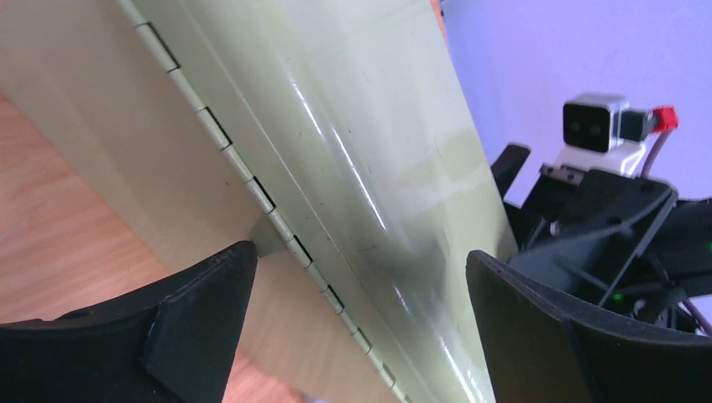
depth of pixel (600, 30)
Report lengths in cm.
51.8 centimeters

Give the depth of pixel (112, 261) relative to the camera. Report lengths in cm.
23.0 centimeters

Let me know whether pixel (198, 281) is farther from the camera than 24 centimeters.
no

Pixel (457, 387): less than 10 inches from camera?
yes

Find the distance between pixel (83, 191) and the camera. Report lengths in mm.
221 millimeters

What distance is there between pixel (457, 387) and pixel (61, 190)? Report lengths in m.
0.245 meters

